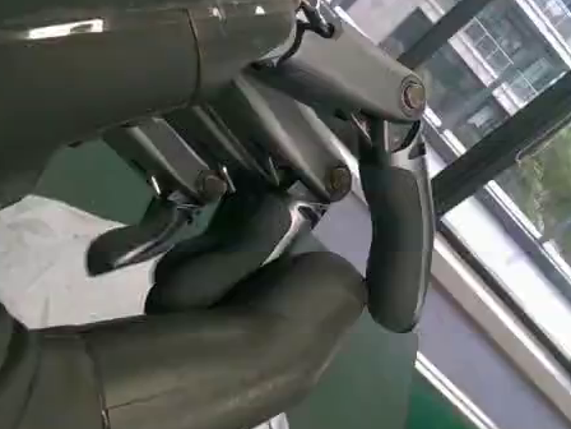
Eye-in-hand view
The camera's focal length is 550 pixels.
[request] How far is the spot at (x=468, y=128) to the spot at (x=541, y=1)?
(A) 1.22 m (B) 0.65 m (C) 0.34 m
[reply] B
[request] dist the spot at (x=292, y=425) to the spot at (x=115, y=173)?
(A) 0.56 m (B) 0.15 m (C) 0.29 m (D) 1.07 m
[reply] C
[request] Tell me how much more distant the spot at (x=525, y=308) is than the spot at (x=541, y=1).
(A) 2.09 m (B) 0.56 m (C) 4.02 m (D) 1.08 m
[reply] B
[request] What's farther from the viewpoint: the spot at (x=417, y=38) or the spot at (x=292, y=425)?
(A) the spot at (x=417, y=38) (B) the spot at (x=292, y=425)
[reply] A
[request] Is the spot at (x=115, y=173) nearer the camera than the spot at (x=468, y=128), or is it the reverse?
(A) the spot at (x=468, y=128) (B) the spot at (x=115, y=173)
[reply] B
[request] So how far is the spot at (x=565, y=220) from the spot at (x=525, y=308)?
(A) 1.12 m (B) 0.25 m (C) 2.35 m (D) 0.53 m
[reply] D
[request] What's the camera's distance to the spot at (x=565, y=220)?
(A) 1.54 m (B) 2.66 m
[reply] B
